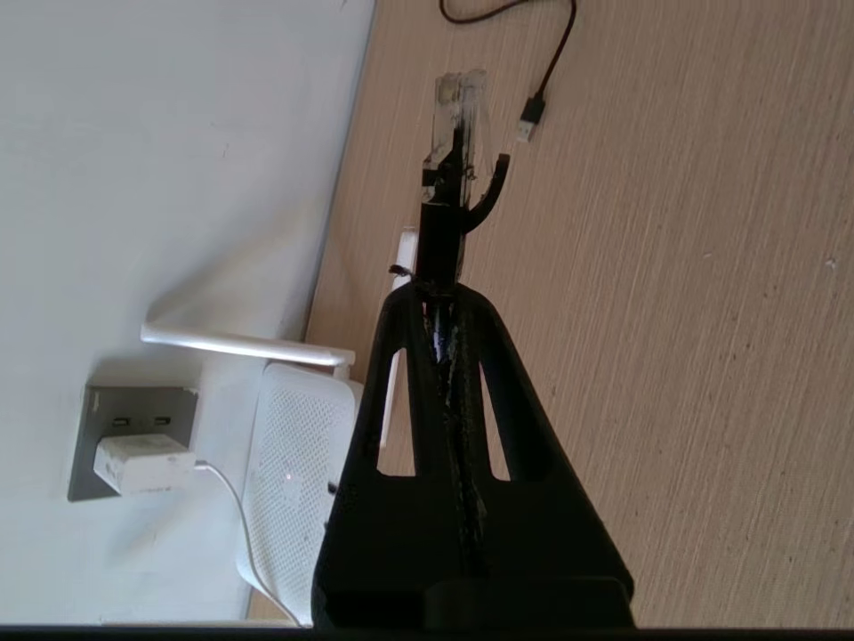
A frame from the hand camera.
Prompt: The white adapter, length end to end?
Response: 70 mm.

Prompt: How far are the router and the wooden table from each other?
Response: 322 mm.

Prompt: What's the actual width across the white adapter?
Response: 43 mm.

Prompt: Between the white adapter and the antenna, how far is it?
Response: 107 mm.

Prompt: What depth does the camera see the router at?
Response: 479 mm.

